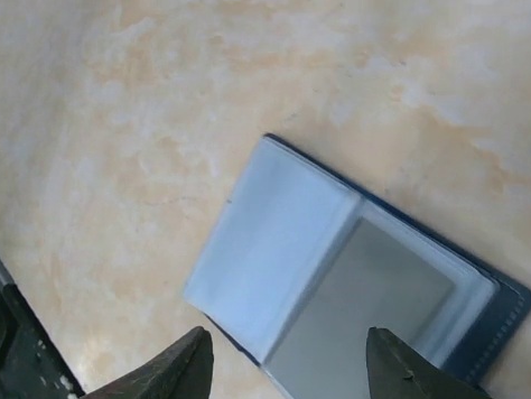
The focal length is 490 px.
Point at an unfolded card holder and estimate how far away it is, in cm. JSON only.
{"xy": [277, 239], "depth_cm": 23.6}
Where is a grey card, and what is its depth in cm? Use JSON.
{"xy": [364, 312], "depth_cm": 20.8}
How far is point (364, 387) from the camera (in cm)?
20.4
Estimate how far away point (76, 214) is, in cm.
36.8
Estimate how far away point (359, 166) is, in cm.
22.9
